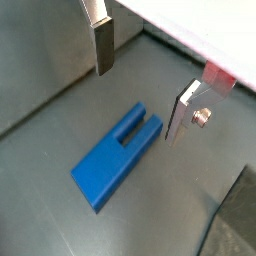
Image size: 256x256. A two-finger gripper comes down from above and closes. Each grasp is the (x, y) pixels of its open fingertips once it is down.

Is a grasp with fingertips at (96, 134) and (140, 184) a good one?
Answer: Yes

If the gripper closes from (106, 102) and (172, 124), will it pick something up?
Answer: No

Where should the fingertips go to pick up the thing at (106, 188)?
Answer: [[102, 131], [142, 176]]

